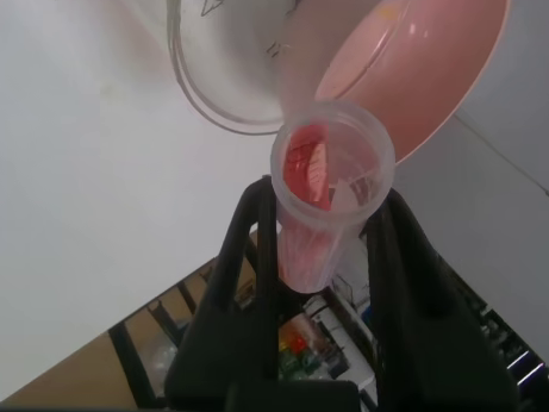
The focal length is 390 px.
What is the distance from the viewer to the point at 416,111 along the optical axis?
0.925 feet

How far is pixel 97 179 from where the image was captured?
24.1 cm

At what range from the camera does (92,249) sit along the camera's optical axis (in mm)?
285

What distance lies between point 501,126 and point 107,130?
1.146ft

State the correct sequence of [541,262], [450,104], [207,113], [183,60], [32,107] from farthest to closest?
1. [541,262]
2. [450,104]
3. [207,113]
4. [183,60]
5. [32,107]

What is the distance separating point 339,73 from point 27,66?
18.4 centimetres

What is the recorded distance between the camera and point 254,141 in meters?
0.30

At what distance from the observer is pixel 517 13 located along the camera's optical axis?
0.28 m

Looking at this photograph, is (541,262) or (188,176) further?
(541,262)

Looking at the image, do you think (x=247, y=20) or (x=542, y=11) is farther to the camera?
(x=542, y=11)

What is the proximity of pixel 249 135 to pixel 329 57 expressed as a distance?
125mm

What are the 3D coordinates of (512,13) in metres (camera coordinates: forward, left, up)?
(0.287, -0.182, 0.147)

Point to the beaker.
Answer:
(310, 236)

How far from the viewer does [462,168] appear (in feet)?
1.52

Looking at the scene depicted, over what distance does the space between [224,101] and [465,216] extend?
1.294ft

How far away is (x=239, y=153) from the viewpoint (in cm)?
29.7

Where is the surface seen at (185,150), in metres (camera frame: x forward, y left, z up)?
(0.264, 0.060, 0.037)

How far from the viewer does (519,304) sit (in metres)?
0.50
